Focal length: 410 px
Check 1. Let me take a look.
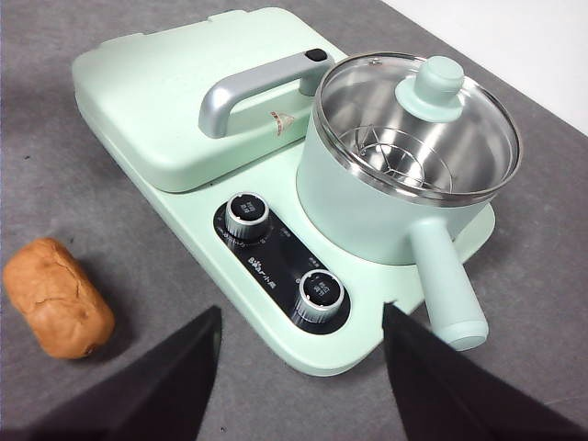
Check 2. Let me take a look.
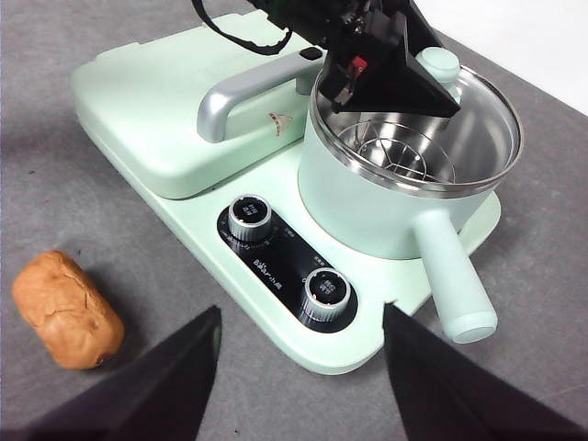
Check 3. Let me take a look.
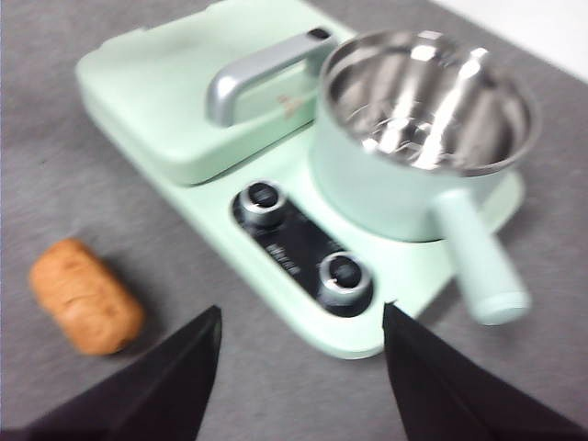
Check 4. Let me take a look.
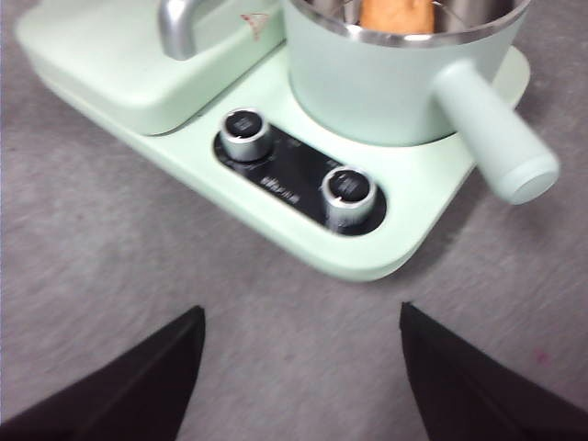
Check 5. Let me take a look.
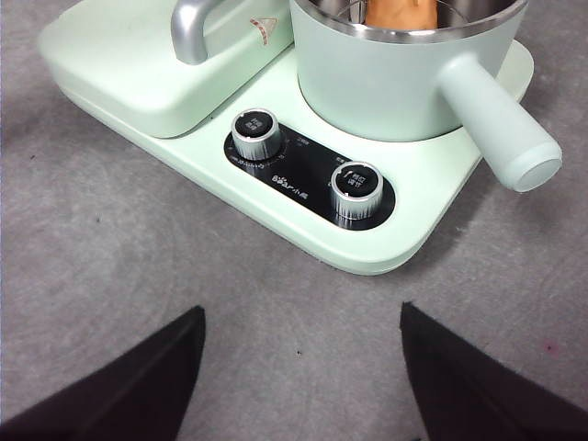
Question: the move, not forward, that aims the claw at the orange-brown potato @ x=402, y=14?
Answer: right 7.6 cm and up 10.3 cm

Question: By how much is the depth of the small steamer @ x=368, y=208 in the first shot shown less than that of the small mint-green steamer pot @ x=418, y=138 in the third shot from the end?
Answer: 7.1 cm

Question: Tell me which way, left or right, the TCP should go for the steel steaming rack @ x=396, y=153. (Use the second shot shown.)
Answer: right

